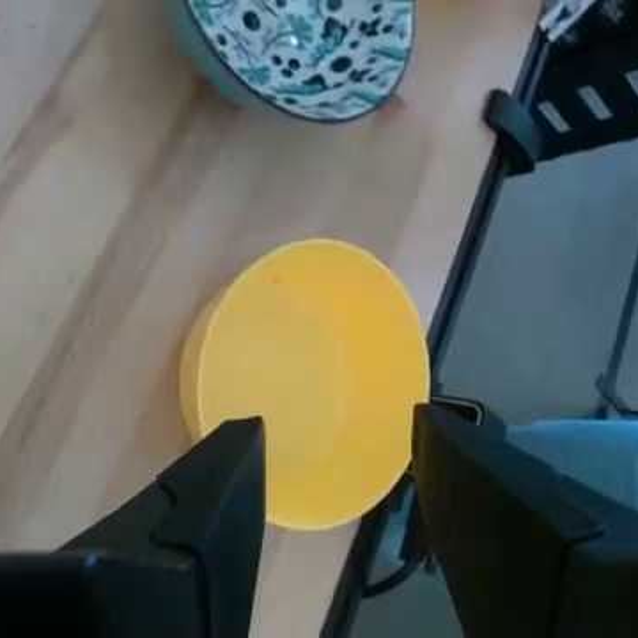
Measured from the fingertips, the yellow bowl at pixel <305, 360> is 6.6 inches away.
Your fingertips get to the speckled bowl at pixel <302, 59> if you move the hand 0.0 inches left, 3.2 inches up and 7.9 inches forward.
